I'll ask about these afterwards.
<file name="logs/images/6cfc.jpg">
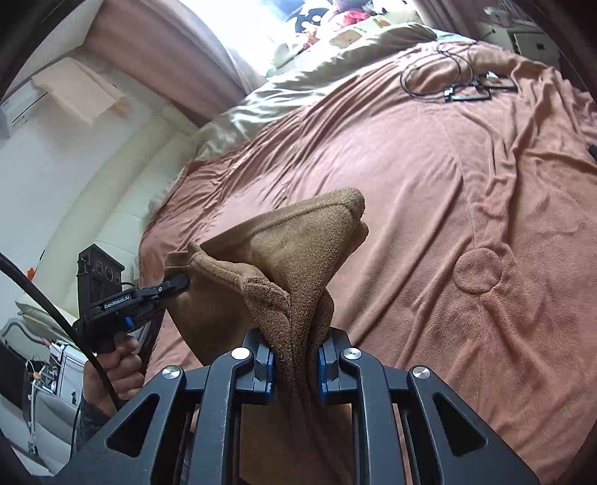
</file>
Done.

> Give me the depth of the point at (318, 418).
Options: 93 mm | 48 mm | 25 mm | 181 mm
93 mm
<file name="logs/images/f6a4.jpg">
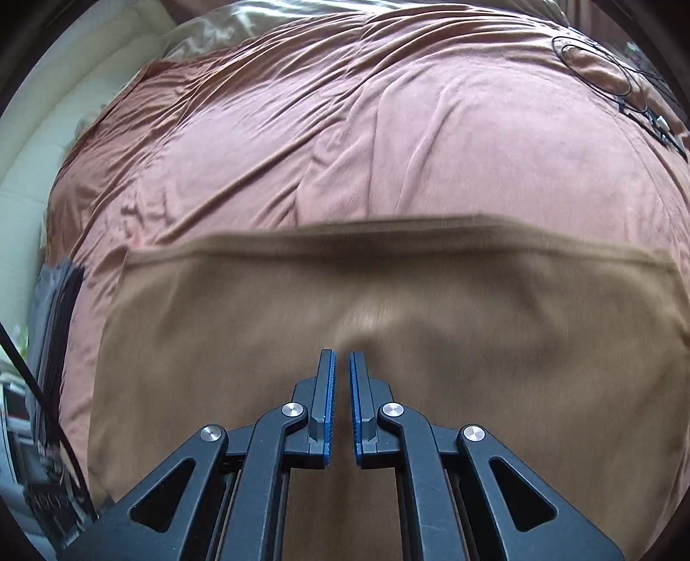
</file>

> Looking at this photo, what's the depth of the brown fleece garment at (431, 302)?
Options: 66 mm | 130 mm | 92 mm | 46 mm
130 mm
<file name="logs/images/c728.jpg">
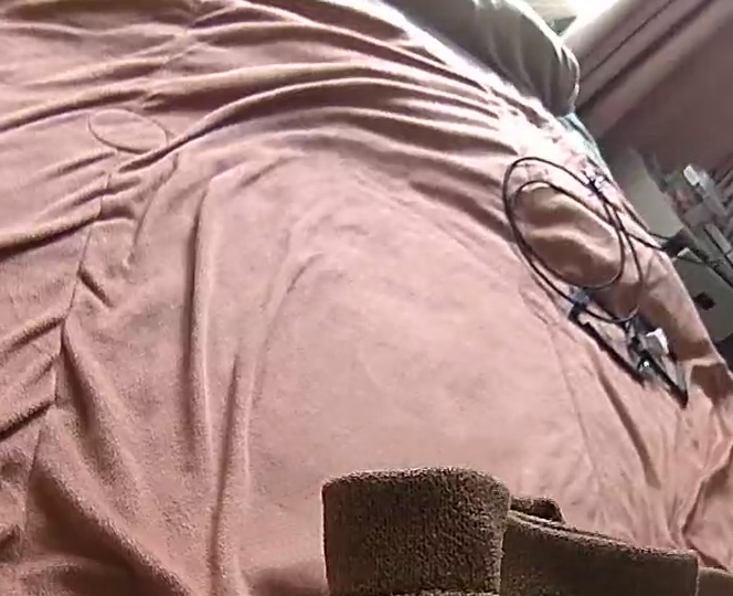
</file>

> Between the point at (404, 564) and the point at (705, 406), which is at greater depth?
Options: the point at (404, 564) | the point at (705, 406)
the point at (705, 406)
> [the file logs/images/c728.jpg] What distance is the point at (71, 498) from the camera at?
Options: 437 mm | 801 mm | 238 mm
238 mm
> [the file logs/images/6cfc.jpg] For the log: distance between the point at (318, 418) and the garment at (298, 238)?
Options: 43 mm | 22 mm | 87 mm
87 mm
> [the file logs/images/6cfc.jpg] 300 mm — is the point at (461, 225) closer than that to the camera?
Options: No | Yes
Yes
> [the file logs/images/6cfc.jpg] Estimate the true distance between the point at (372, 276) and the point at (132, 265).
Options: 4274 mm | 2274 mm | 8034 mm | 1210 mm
1210 mm
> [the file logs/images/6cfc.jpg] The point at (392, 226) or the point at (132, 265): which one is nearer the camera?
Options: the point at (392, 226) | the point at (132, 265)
the point at (392, 226)
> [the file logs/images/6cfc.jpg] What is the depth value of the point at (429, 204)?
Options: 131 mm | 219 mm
219 mm
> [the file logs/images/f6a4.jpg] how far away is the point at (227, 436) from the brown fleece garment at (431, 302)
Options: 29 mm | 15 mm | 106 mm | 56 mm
106 mm
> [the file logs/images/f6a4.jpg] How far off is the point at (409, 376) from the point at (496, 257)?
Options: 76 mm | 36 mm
76 mm
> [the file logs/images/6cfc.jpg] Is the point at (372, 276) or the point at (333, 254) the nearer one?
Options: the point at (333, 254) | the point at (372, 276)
the point at (333, 254)
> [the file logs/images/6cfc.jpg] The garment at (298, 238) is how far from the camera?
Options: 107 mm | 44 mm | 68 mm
107 mm
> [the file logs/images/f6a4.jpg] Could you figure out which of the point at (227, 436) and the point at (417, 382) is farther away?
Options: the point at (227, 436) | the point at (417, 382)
the point at (417, 382)
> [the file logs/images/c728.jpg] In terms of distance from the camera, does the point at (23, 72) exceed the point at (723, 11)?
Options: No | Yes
No
